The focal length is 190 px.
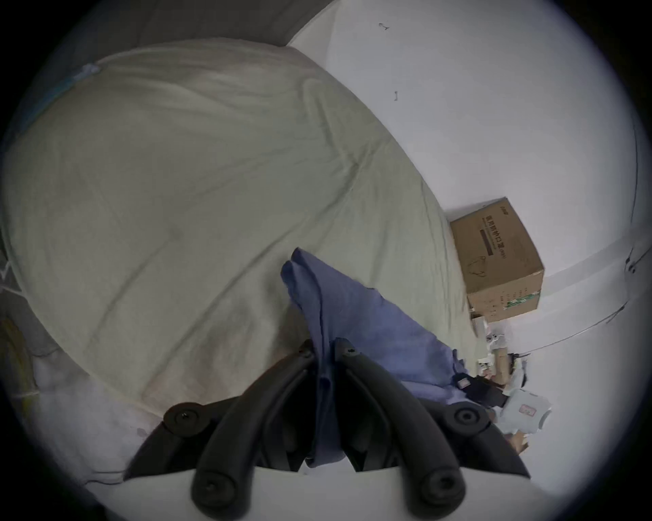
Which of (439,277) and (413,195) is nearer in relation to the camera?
(439,277)

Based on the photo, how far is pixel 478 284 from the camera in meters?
0.841

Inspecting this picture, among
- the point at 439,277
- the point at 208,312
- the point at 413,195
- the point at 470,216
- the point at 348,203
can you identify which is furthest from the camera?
the point at 470,216

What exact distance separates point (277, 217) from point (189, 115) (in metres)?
0.167

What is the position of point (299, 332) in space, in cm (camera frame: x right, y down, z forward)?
(-2.3, 6.2, 16.1)

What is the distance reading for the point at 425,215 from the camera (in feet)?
2.116

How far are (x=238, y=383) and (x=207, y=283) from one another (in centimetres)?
7.6

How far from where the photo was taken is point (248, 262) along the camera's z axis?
15.0cm

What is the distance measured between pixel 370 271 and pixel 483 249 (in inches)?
42.96

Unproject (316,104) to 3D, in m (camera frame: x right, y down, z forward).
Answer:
(-0.022, -0.369, 0.357)

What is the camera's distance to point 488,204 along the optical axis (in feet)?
3.228

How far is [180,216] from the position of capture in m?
0.119

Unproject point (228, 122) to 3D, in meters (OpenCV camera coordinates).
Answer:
(-0.119, -0.171, 0.176)

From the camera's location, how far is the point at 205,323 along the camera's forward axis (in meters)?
0.110

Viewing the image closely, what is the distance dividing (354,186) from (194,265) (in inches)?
11.09

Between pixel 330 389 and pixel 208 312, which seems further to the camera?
pixel 208 312

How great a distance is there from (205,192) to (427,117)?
43.74 inches

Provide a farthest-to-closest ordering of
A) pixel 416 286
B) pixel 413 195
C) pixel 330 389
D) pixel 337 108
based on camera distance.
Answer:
pixel 413 195, pixel 337 108, pixel 416 286, pixel 330 389

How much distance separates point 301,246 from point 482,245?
4.011 ft

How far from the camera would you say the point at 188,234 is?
121 mm

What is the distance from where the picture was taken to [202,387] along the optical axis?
9.3 centimetres

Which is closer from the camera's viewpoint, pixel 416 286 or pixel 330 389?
pixel 330 389

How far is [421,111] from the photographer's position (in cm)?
71.5
